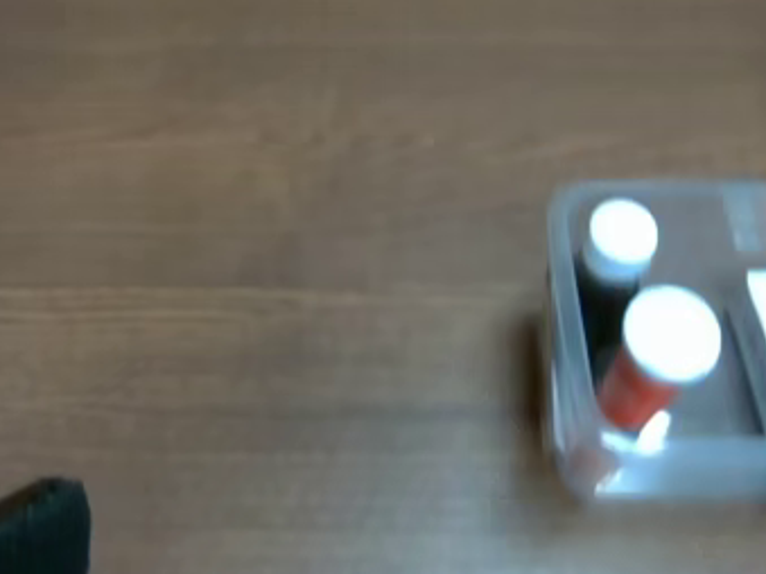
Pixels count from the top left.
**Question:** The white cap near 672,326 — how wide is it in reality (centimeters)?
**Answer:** 3.4 centimeters.

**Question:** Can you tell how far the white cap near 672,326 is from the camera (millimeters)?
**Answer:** 262 millimeters.

